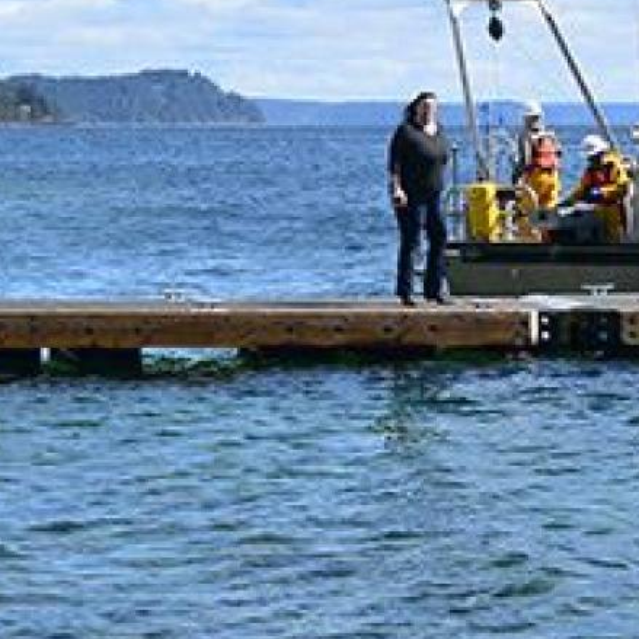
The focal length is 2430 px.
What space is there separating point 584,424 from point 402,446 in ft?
5.58

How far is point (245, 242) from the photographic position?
58.4 meters

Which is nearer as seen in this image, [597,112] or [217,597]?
[217,597]

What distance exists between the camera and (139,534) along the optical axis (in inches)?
619

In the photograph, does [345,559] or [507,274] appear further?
[507,274]

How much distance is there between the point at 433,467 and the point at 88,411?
169 inches

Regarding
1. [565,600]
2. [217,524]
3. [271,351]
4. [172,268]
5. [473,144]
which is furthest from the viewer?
[172,268]

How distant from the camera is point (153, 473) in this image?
18133 mm

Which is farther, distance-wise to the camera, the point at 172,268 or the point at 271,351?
the point at 172,268

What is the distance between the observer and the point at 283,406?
842 inches

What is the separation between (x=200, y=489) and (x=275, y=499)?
2.28ft

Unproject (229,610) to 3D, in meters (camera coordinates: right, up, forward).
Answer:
(-0.49, -1.58, 13.25)

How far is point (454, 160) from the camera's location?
1079 inches

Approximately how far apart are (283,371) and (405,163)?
2.46m

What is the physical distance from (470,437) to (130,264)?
100ft

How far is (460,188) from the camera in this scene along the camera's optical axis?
29458 millimetres

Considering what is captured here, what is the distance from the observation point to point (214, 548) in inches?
597

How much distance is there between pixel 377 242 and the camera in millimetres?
57099

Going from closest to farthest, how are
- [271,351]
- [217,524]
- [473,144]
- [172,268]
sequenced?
1. [217,524]
2. [271,351]
3. [473,144]
4. [172,268]

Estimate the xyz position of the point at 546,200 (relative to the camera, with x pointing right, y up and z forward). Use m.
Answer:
(2.66, 1.40, 28.39)

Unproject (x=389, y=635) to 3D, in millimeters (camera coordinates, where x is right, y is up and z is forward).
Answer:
(361, -1632, 12575)

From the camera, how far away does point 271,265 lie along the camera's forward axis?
48.5 meters

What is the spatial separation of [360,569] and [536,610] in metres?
1.55
